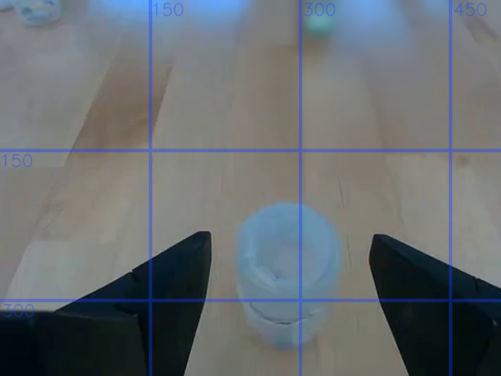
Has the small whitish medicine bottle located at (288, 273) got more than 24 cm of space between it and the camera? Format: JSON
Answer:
{"answer": false}
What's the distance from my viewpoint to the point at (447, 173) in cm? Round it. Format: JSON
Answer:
{"answer_cm": 19}
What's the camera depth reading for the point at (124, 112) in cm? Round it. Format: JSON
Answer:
{"answer_cm": 23}
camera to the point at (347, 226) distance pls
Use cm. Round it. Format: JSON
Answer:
{"answer_cm": 17}
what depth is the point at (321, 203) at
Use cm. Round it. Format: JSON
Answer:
{"answer_cm": 18}
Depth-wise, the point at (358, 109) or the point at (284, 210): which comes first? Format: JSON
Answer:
{"answer": "point at (284, 210)"}
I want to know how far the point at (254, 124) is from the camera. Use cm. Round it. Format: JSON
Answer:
{"answer_cm": 22}
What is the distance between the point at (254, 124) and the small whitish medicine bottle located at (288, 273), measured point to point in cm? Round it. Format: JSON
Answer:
{"answer_cm": 13}
